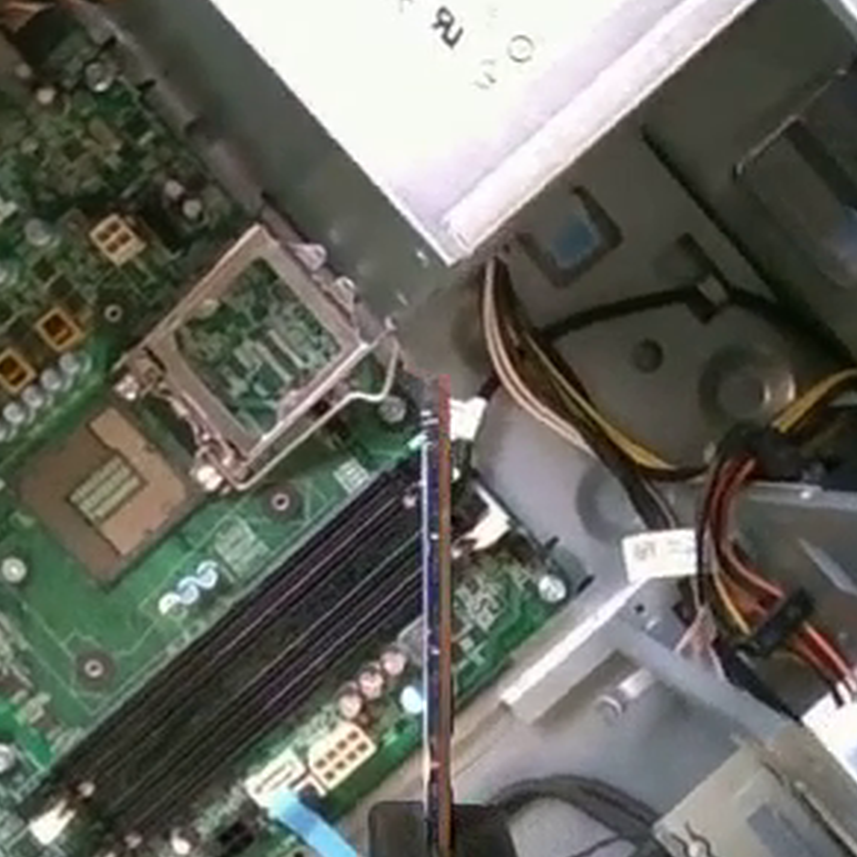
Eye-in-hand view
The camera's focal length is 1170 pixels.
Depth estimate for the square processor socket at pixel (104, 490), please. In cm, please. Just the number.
34.6
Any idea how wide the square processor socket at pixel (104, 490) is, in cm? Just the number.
4.0
